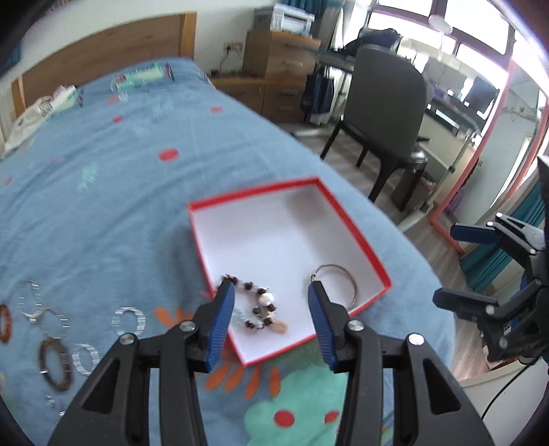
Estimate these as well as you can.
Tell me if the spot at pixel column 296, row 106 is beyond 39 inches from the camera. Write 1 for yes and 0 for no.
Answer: 1
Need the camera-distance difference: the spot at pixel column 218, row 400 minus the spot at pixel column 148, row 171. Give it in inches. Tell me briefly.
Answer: -7.4 inches, approximately.
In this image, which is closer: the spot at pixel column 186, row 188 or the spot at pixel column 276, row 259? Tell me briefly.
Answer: Looks like the spot at pixel column 276, row 259.
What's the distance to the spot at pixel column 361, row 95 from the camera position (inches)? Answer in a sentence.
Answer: I'd estimate 29.5 inches.
